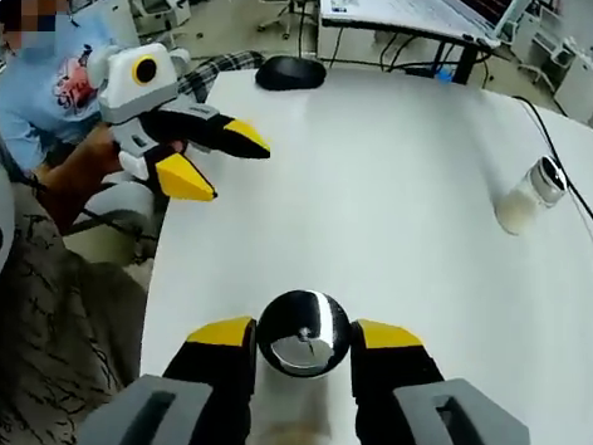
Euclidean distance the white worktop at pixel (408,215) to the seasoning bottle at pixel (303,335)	18 cm.
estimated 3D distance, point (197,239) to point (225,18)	326 cm.
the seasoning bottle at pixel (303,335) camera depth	11 cm.
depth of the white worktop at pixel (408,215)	25 cm.
